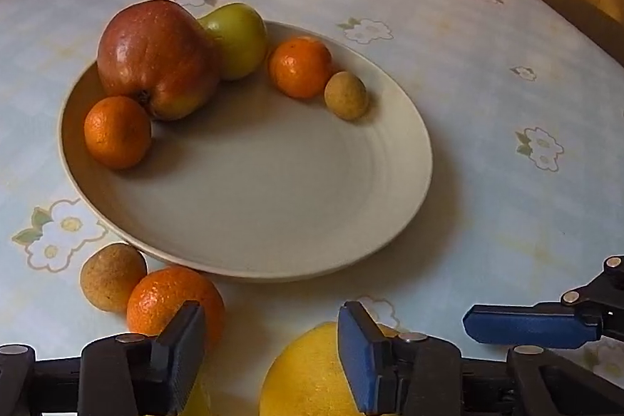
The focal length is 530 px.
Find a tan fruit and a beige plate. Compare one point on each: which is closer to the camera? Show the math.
Tan fruit: at (110, 273), depth: about 20.3 cm
Beige plate: at (262, 186), depth: about 27.5 cm
Comparison: 20.3 < 27.5
Closer: tan fruit
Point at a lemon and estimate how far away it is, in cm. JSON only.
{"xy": [309, 415], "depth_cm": 14.1}
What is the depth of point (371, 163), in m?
0.296
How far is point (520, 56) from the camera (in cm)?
42.4
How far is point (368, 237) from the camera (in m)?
0.251
